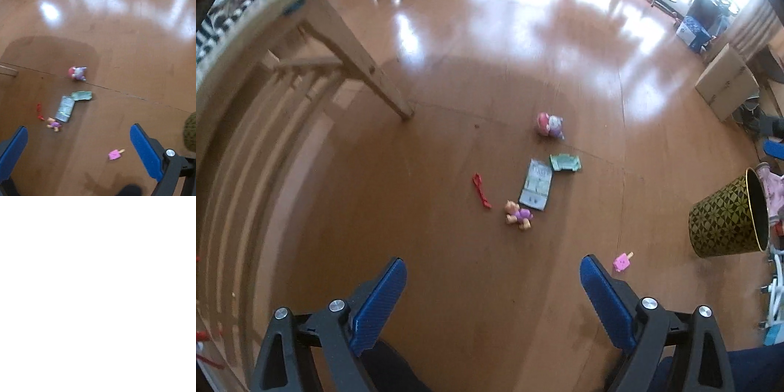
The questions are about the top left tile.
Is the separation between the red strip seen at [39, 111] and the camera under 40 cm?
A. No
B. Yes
A
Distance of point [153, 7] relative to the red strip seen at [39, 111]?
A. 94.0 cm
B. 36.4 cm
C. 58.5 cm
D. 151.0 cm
A
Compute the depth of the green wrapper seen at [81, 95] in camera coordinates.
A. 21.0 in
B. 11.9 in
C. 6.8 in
A
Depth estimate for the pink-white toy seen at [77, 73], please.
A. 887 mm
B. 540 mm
B
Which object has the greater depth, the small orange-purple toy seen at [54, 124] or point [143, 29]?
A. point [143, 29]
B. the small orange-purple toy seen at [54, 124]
A
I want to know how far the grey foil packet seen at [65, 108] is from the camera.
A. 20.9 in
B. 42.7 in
A
